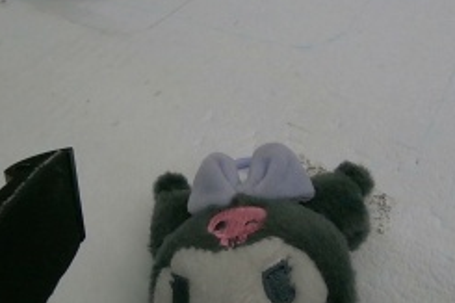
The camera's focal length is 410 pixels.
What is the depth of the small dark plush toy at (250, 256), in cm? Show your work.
Actual span ~ 5.9 cm
Edge pixels: (153, 256), (348, 256)
Apparent span = 348 - 153 = 195 px
Depth = focal length * actual span / apparent span = 410 * 5.9 / 195 = 12.4 cm
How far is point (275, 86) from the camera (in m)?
0.241
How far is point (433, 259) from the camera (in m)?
0.159
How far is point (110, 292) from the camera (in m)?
0.164
